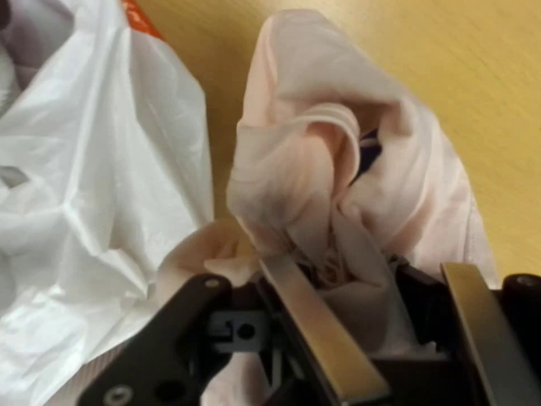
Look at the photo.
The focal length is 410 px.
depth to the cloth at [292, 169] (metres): 0.130
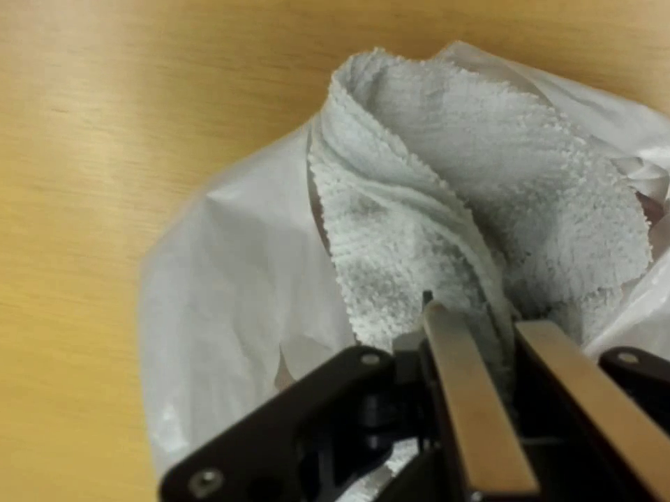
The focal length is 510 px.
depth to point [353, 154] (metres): 0.149
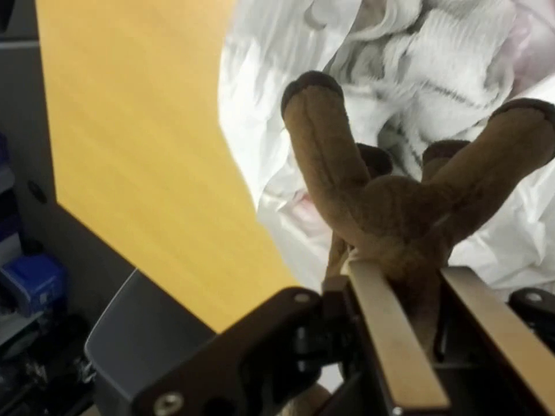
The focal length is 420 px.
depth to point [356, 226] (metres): 0.134
